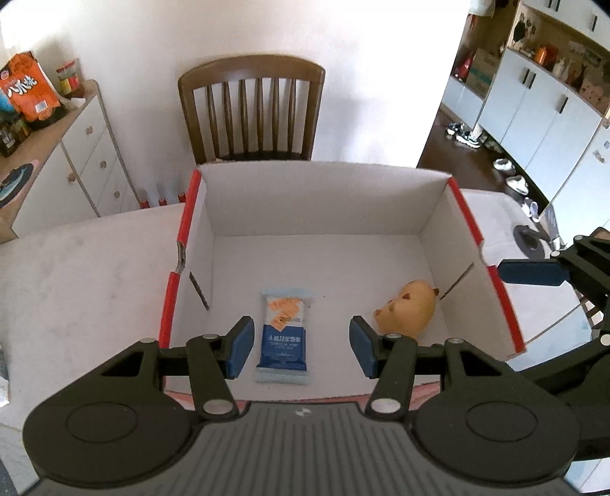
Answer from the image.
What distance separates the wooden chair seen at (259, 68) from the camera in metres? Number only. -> 0.739
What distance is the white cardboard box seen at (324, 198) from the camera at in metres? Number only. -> 0.306
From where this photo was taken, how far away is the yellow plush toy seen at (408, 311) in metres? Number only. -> 0.252
